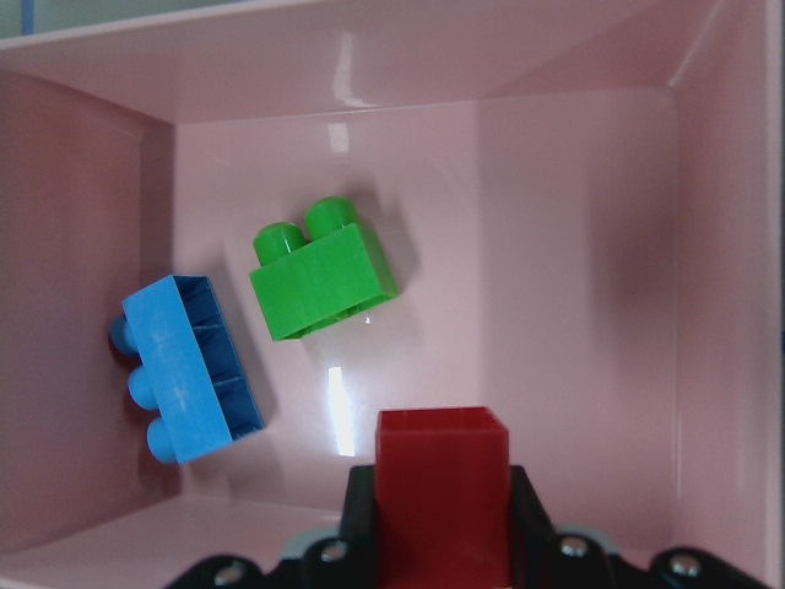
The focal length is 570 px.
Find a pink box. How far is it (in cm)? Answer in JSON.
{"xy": [559, 166], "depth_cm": 28.4}
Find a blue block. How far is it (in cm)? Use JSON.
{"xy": [189, 377], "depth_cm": 30.3}
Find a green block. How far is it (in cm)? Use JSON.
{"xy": [325, 279], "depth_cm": 28.2}
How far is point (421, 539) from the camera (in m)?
0.133
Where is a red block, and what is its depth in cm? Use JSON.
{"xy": [443, 459], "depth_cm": 13.5}
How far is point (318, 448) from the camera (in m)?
0.321
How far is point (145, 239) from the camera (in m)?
0.351
